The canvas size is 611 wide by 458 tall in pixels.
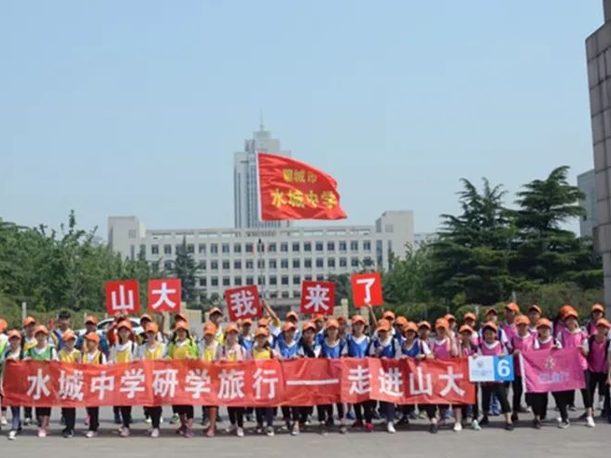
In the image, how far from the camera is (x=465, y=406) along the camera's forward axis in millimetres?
13180

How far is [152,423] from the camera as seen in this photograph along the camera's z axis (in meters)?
12.4

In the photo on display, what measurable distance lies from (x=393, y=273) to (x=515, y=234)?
1469 centimetres

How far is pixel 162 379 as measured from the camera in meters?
12.6

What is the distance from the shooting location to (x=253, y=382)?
12692mm

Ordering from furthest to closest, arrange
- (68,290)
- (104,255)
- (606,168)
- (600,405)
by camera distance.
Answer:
1. (104,255)
2. (68,290)
3. (606,168)
4. (600,405)

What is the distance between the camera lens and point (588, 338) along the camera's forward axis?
13.4 m

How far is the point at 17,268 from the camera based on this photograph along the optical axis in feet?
137

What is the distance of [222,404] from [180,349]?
1.12m

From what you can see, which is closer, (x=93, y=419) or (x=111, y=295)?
(x=93, y=419)

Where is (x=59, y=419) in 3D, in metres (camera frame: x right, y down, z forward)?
(-4.48, 3.47, 14.84)

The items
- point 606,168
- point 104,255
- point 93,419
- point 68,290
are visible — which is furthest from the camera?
point 104,255

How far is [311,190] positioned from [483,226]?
2858 centimetres

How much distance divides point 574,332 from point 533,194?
102 feet

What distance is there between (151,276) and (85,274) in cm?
3178

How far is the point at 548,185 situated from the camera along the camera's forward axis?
42921 millimetres

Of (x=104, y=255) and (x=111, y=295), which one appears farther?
(x=104, y=255)

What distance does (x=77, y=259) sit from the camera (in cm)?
4148

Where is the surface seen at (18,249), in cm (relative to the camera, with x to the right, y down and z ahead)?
(-1542, 110, 4363)

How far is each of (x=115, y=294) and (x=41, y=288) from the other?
1042 inches

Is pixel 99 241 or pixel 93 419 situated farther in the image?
pixel 99 241

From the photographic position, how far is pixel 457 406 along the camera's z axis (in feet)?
42.3

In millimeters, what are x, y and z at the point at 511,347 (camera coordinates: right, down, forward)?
(3243, 1872, 13365)
